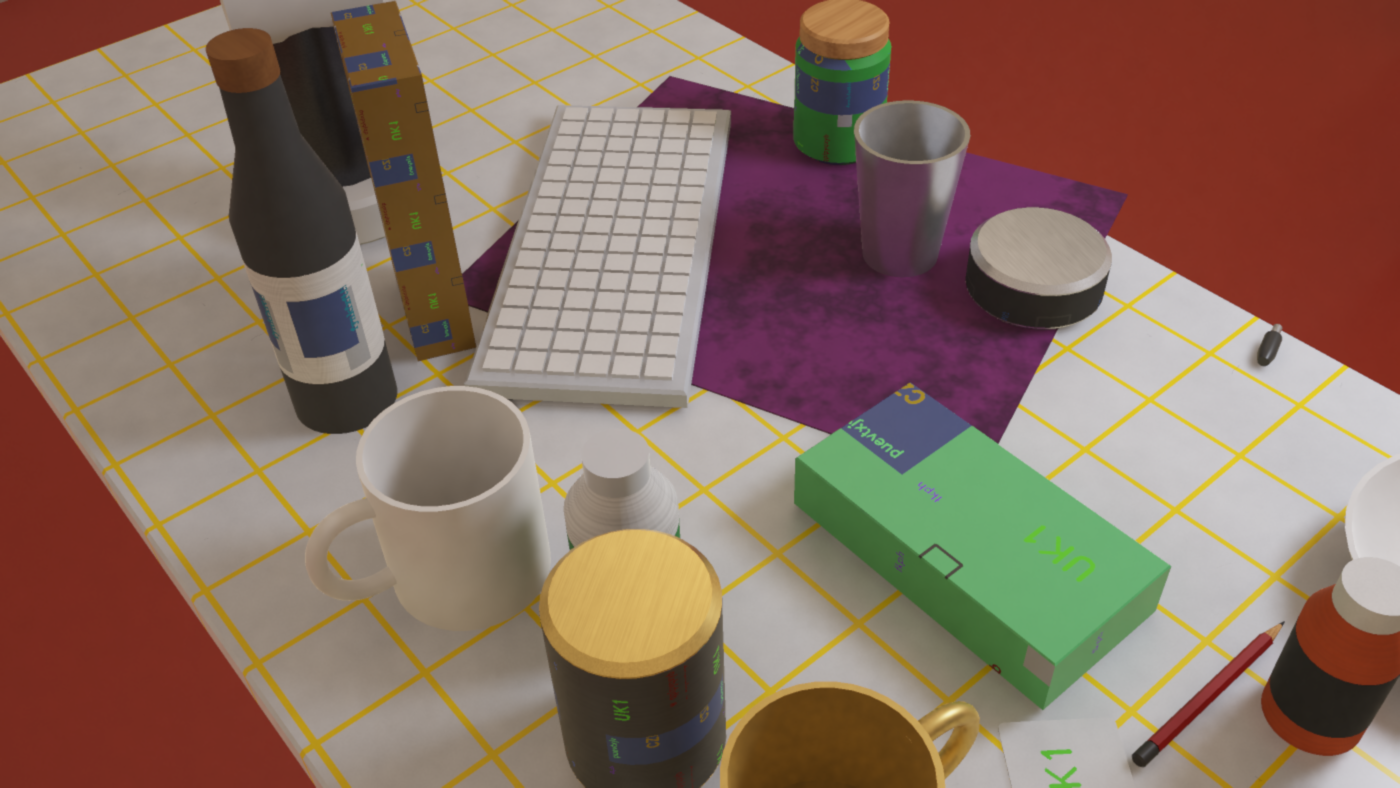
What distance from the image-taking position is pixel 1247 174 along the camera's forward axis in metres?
2.396

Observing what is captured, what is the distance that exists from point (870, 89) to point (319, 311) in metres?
0.405

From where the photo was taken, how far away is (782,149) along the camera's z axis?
3.084ft

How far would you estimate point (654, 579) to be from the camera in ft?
1.730

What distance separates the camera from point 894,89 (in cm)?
264.3

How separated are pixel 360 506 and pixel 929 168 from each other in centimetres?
38.1

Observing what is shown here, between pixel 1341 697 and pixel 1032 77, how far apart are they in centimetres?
228.2

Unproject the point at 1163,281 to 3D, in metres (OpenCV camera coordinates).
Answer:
(0.293, -0.071, 0.823)

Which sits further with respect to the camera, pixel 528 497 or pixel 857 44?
pixel 857 44

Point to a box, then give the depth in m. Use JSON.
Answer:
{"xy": [405, 175], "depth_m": 0.701}

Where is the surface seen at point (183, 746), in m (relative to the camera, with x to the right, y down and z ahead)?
(-0.635, 0.433, 1.601)

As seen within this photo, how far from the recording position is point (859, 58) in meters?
0.865

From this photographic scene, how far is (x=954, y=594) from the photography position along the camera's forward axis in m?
0.614

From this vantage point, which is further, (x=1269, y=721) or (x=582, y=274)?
(x=582, y=274)

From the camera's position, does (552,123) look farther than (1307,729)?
Yes

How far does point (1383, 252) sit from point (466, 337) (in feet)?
6.399

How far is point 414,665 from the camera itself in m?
0.632

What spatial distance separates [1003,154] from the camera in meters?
2.465

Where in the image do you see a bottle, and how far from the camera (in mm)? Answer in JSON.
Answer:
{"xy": [299, 247], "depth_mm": 656}
